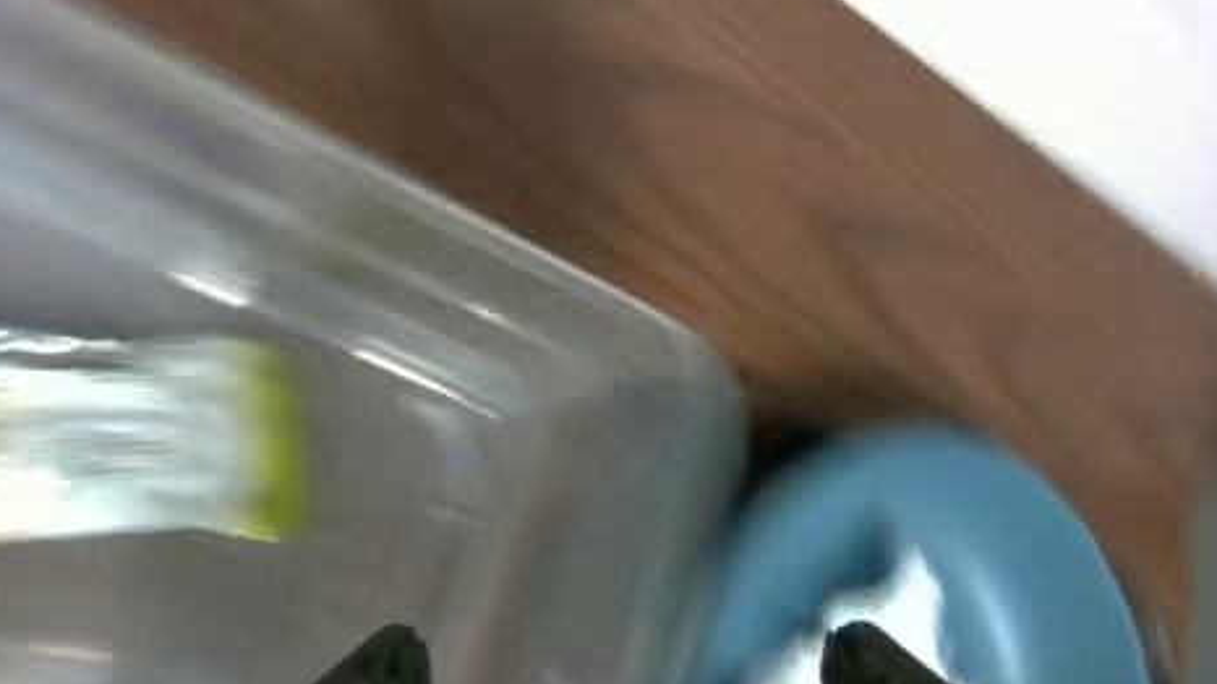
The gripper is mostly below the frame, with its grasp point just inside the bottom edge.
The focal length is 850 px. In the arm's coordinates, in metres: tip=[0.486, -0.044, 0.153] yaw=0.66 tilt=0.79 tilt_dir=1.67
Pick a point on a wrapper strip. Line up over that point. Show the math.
Wrapper strip: at (40, 429)
Spot straight below the gripper: (342, 585)
Gap right in the image ≈ -0.072 m
Gap up in the image ≈ 0.037 m
Image right, in the arm's axes = (cos(yaw), sin(yaw)) = (cos(0.66), sin(0.66)) = (0.790, 0.613)
Image up, in the arm's axes = (-sin(yaw), cos(yaw)) = (-0.613, 0.790)
Move = gap right · image right + gap up · image up = -0.072 · (0.790, 0.613) + 0.037 · (-0.613, 0.790) = (-0.080, -0.015) m
Target = tip + move = (0.486, -0.044) + (-0.080, -0.015) = (0.406, -0.059) m
Distance to move = √((-0.080)² + (-0.015)²) = 0.081 m
Already lined up (within 0.02 m)? 0.081 ≥ 0.02, so no
